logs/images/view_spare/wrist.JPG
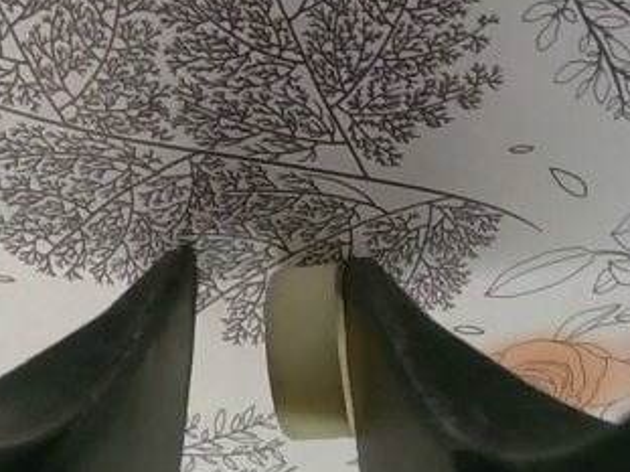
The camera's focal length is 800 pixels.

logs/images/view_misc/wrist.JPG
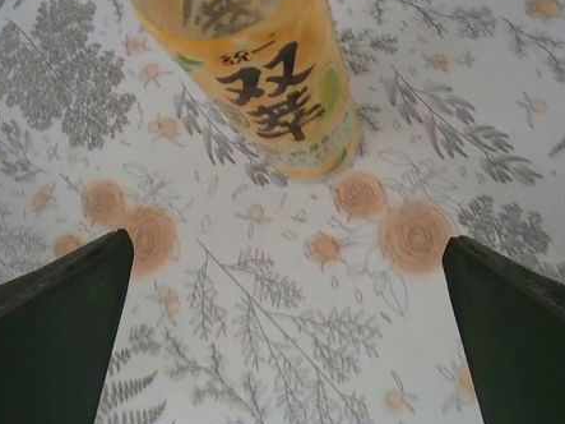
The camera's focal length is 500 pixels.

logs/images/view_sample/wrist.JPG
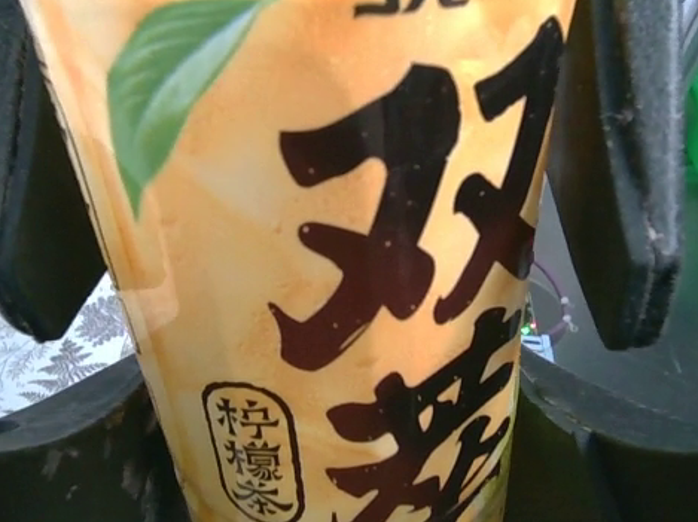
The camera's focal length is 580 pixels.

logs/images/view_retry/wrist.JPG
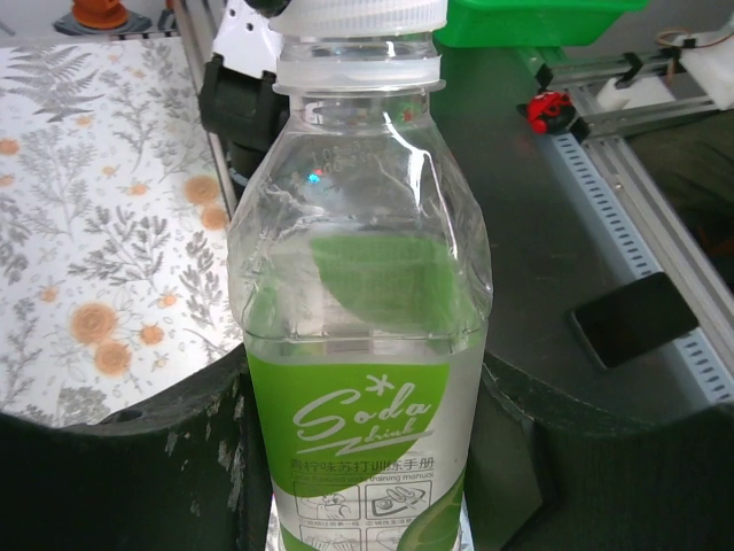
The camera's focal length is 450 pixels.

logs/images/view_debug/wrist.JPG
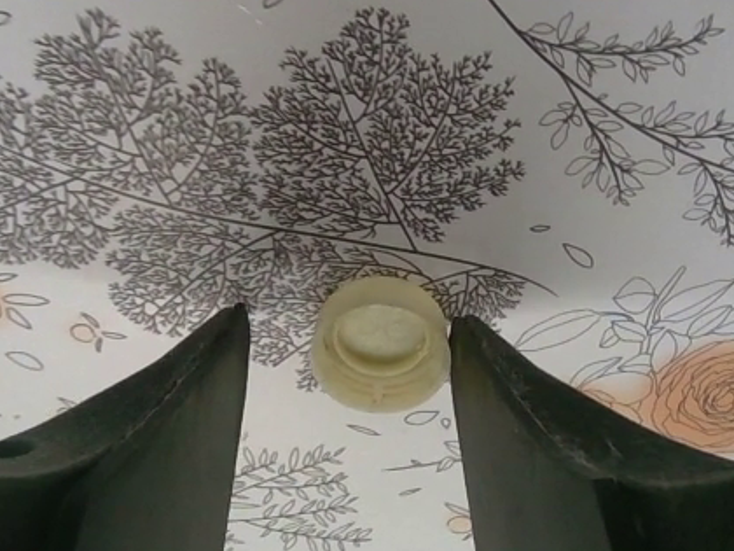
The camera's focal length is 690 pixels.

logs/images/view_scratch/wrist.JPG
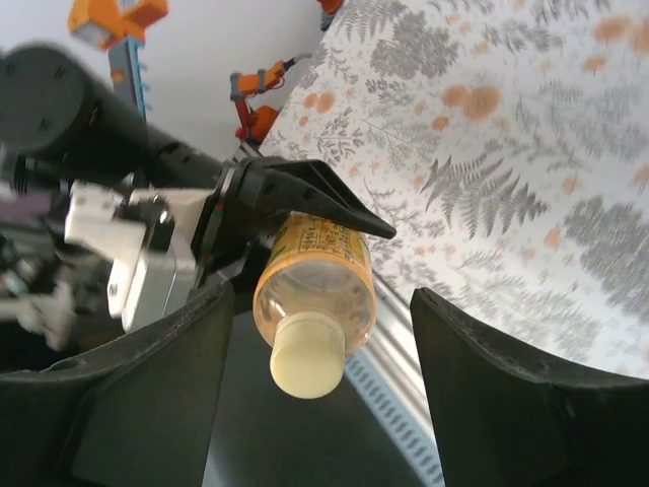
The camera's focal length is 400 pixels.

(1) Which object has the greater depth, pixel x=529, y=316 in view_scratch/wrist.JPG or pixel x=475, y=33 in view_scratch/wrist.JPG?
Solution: pixel x=475, y=33 in view_scratch/wrist.JPG
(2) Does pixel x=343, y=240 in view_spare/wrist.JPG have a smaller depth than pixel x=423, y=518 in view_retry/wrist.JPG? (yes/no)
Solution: no
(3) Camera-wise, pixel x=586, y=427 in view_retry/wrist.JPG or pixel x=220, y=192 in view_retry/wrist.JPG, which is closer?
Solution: pixel x=586, y=427 in view_retry/wrist.JPG
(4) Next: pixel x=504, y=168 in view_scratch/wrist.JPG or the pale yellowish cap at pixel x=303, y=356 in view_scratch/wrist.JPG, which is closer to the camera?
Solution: the pale yellowish cap at pixel x=303, y=356 in view_scratch/wrist.JPG
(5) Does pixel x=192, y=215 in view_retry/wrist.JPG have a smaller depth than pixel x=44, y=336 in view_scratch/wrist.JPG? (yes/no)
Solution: yes
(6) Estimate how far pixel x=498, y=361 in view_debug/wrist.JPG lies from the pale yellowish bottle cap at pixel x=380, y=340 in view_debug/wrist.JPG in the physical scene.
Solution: around 0.042 m
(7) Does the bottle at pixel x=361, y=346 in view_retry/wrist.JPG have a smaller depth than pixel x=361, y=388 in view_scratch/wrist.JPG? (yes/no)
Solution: yes
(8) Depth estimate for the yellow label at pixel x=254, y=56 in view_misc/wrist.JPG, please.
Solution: around 0.159 m
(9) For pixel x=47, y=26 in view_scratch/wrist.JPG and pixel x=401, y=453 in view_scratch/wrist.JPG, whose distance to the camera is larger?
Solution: pixel x=47, y=26 in view_scratch/wrist.JPG
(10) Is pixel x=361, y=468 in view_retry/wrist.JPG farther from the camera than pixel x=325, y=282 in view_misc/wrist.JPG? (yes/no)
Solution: no
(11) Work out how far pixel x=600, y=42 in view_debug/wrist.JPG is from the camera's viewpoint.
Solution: around 0.122 m
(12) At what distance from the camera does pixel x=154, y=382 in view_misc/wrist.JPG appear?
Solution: around 0.309 m
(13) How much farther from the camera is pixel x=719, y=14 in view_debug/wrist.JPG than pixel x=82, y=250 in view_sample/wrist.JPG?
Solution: 0.045 m
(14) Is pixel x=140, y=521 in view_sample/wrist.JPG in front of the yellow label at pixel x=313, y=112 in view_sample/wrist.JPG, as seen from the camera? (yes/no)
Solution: no
